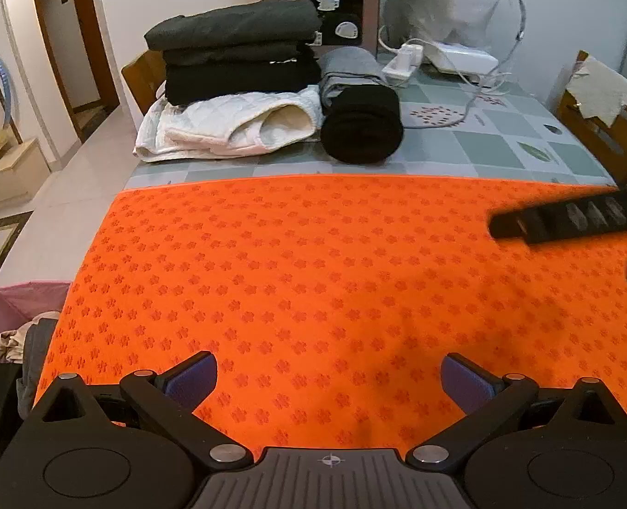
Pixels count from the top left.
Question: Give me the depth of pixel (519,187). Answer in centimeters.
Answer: 40 cm

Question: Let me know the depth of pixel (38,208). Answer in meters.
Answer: 1.78 m

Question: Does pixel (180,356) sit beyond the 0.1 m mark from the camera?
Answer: yes

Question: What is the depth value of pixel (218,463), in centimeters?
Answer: 6 cm

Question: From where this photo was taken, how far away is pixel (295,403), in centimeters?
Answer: 24 cm

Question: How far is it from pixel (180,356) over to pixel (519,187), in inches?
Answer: 18 in

